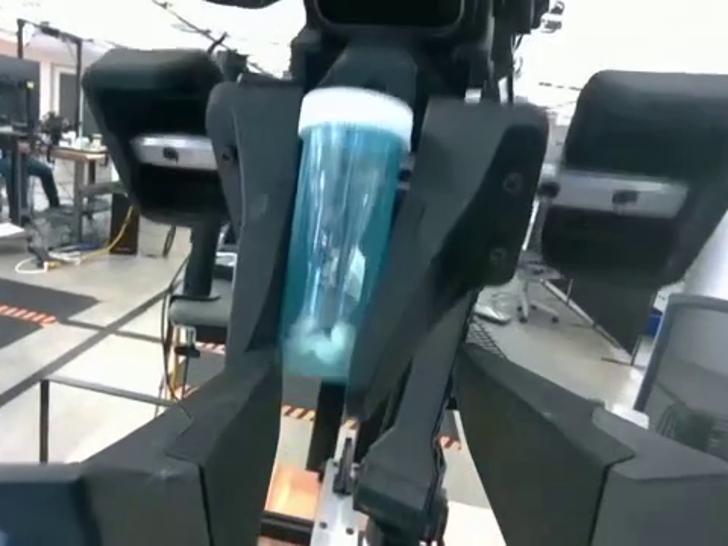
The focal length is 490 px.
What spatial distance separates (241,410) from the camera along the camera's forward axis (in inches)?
2.80

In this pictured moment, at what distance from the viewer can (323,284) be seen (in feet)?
0.355

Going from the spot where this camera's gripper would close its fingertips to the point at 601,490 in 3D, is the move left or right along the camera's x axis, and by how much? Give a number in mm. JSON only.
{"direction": "right", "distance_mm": 27}

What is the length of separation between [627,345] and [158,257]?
3740mm

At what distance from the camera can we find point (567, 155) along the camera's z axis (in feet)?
0.474

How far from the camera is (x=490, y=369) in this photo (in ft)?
0.299

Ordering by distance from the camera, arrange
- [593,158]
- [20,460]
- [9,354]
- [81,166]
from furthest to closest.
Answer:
[81,166], [9,354], [20,460], [593,158]

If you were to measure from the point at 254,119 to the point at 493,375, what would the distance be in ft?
0.291

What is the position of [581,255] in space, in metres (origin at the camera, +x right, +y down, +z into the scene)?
(0.068, -0.005, 0.159)

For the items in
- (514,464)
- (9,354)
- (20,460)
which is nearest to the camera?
(514,464)

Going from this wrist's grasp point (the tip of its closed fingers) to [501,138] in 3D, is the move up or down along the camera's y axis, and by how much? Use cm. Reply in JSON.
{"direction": "up", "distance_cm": 5.2}

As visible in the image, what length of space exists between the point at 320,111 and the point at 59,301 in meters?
3.372

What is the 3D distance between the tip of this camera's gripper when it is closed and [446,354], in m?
0.296

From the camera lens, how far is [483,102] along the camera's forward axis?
0.123m

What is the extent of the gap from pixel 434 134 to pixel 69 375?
8.462 ft

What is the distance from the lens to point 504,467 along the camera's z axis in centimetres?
8.5

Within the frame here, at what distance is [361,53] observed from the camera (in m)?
0.146

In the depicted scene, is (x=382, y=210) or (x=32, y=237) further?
(x=32, y=237)

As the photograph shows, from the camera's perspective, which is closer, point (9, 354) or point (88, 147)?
point (9, 354)

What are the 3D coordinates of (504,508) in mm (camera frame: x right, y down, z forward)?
(24, 40, 85)

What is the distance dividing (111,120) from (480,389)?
5.48 inches

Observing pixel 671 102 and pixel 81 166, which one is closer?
pixel 671 102

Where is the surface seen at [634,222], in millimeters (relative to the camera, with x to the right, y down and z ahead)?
(78, -15, 147)

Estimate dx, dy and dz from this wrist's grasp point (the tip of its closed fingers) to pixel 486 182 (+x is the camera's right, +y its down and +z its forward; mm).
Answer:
(28, -42, 13)

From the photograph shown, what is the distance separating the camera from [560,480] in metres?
0.069

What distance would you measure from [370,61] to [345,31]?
0.015 meters

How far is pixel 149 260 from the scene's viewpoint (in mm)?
3930
